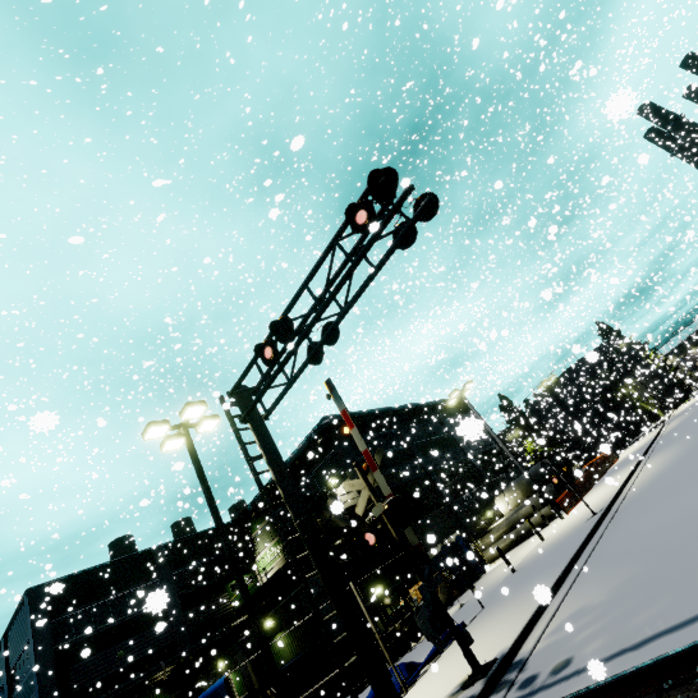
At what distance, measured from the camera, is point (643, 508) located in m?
14.3

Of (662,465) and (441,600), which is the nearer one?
(441,600)

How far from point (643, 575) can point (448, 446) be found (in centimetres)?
3330

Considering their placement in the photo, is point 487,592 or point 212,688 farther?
point 487,592

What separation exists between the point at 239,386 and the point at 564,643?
973cm

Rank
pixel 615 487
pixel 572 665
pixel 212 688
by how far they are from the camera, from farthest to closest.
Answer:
pixel 615 487, pixel 212 688, pixel 572 665

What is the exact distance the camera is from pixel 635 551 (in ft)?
34.3

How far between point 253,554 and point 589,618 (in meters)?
36.2

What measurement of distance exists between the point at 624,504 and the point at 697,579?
12563mm

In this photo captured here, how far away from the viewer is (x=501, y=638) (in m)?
10.4

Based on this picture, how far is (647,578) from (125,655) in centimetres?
3405

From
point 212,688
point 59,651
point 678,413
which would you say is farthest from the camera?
point 678,413

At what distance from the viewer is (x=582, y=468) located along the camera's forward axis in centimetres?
4159

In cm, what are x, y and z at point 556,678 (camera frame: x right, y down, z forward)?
(352, 555, 712)

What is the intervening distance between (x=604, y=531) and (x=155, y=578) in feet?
108

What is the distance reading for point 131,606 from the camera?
1243 inches

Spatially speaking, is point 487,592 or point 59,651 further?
point 59,651

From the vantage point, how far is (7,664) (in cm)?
3166

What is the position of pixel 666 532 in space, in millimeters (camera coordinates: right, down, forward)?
(7856, 4504, 10149)

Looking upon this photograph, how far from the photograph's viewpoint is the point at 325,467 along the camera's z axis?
1314 inches

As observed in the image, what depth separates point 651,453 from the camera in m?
27.9

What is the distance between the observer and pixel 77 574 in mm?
30979

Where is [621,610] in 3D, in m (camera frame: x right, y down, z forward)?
(5.12, 4.88, 7.80)
